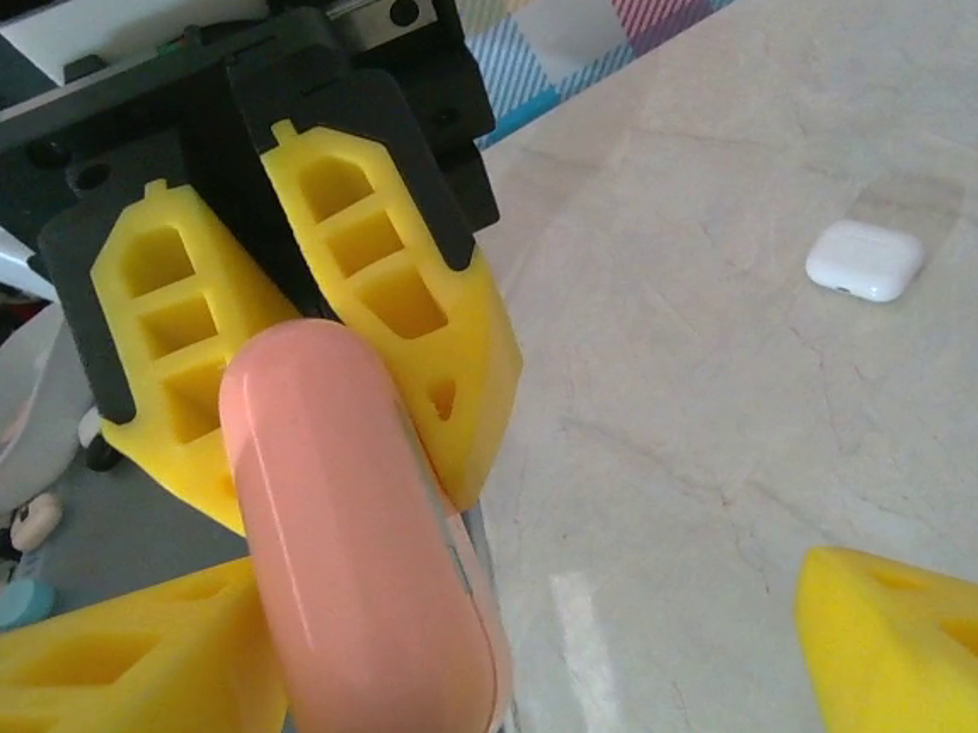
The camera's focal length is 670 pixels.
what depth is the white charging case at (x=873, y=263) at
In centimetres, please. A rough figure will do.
38

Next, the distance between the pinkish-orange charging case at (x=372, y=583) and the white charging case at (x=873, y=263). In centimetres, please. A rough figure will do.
38

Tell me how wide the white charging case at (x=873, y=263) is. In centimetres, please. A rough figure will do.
6

